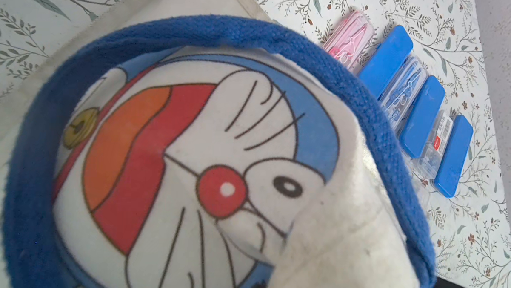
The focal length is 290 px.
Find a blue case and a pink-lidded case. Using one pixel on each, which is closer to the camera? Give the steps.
Blue case: pixel (451, 167), depth ≈ 52.8 cm
Pink-lidded case: pixel (352, 36), depth ≈ 44.3 cm
Comparison: 44.3 < 52.8
Closer: pink-lidded case
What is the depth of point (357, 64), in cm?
45.8
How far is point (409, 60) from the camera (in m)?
0.508
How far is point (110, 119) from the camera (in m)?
0.126
